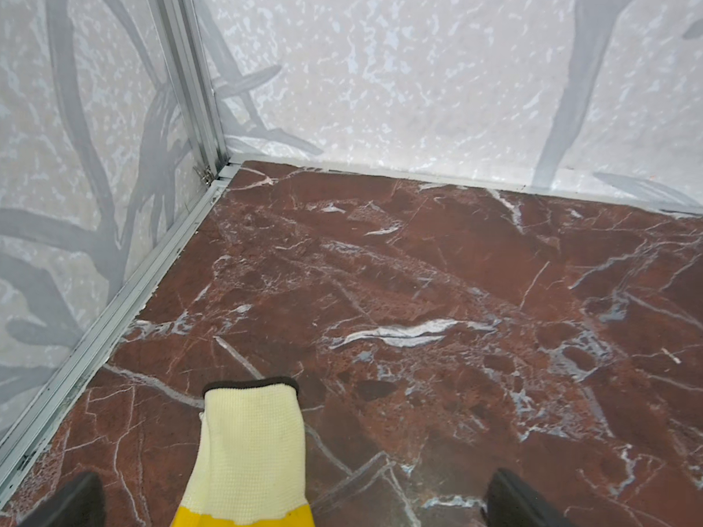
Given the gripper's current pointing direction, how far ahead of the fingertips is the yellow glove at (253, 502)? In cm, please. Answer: About 7.4 cm.
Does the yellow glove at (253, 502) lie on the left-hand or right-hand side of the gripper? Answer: Left.
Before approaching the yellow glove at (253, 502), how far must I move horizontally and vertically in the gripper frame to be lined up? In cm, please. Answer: 2.1 cm left, 11.0 cm down.
